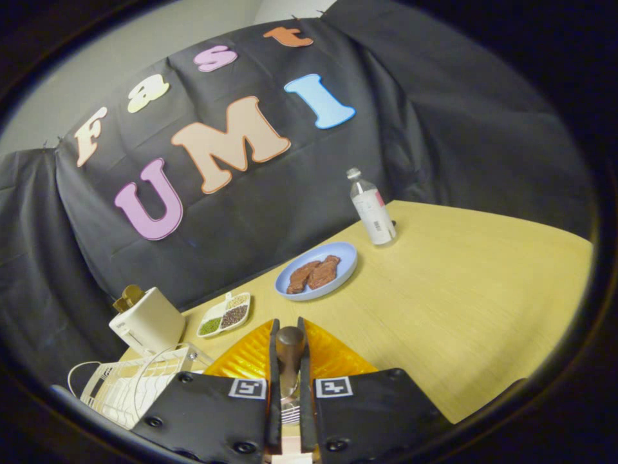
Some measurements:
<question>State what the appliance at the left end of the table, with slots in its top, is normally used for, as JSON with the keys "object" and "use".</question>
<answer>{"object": "toaster", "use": "toasting slices of bread"}</answer>
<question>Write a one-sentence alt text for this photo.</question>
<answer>A fisheye view from a gripper shows food and kitchen items on a wooden table in front of a black cloth with colorful letters.</answer>
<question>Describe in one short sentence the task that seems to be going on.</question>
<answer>A gripper seems to be holding a utensil near food on a table, perhaps to season or serve it.</answer>
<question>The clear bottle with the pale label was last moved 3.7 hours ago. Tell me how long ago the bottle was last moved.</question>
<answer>3.7 hours ago</answer>
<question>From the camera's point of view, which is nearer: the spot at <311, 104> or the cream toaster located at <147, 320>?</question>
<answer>The cream toaster located at <147, 320>.</answer>
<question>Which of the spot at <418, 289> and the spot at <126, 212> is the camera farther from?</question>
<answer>The spot at <126, 212>.</answer>
